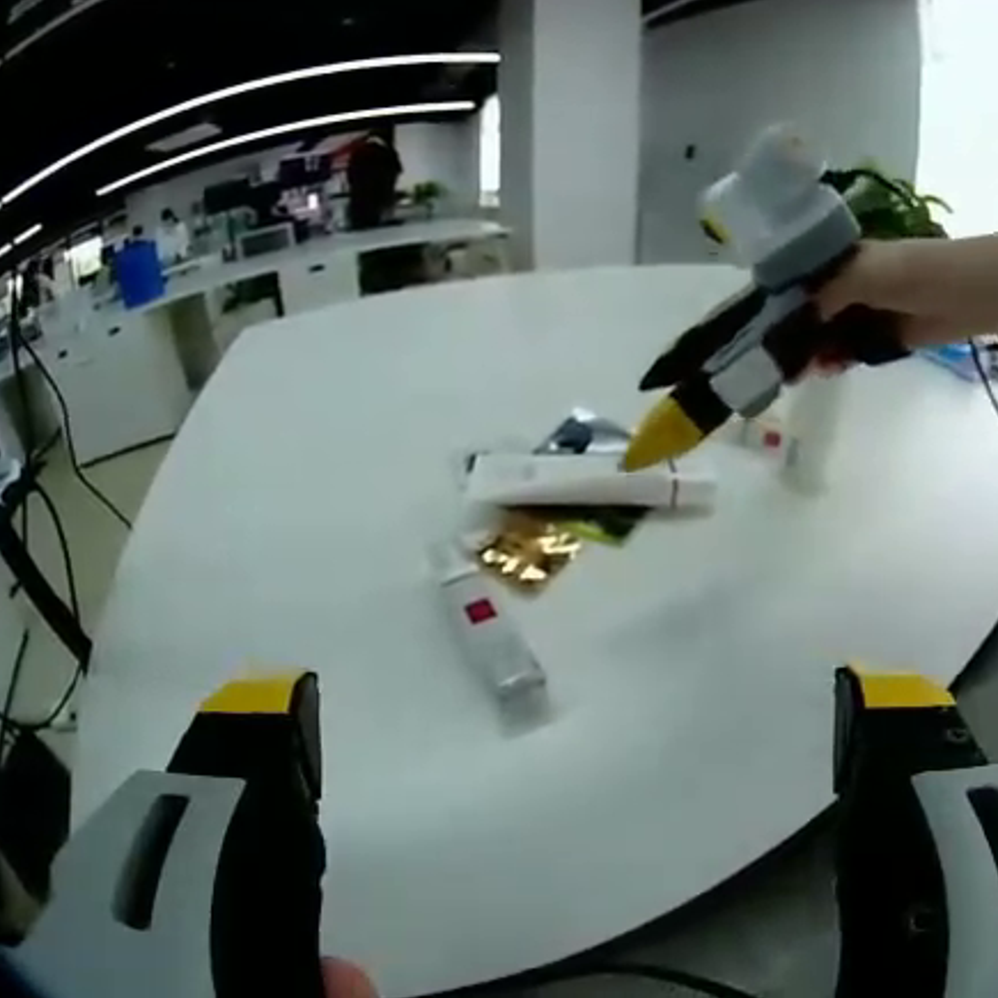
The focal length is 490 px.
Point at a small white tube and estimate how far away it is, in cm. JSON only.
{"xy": [503, 478], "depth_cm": 36.5}
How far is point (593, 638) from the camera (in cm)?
27.1
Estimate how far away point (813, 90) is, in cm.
174.9
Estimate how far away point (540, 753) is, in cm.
21.0
